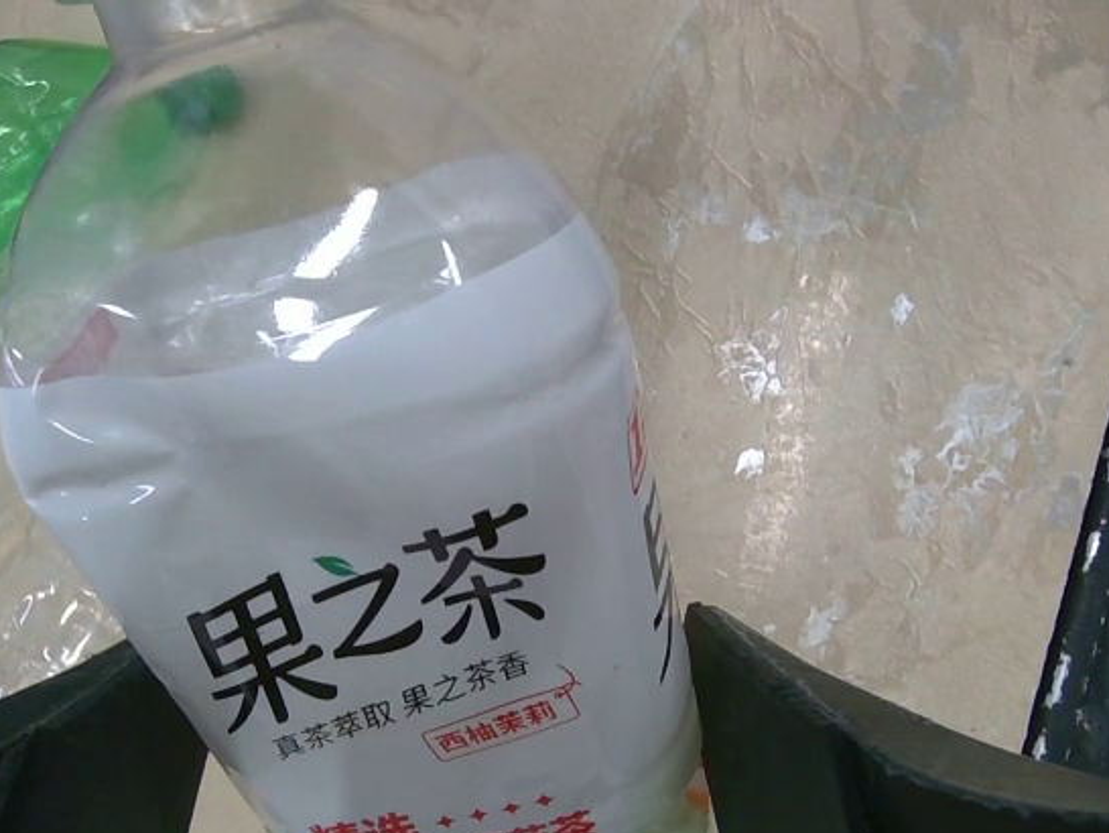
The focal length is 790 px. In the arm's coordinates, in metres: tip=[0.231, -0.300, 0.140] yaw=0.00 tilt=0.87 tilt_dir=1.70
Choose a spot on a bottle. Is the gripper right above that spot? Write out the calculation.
Bottle: at (317, 407)
Going straight down, the gripper lands at: (452, 624)
Gap right in the image ≈ -0.002 m
Gap up in the image ≈ 0.032 m
Image right, in the arm's axes = (cos(yaw), sin(yaw)) = (cos(0.00), sin(0.00)) = (1.000, 0.000)
Image up, in the arm's axes = (-sin(yaw), cos(yaw)) = (0.000, 1.000)
Move = gap right × image right + gap up × image up = -0.002 × (1.000, 0.000) + 0.032 × (0.000, 1.000) = (-0.002, 0.032) m
Goal = tip + move = (0.231, -0.300) + (-0.002, 0.032) = (0.229, -0.268) m
Distance to move = √((-0.002)² + 0.032²) = 0.032 m
Lined up (within 0.02 m)? 0.032 ≥ 0.02, so no
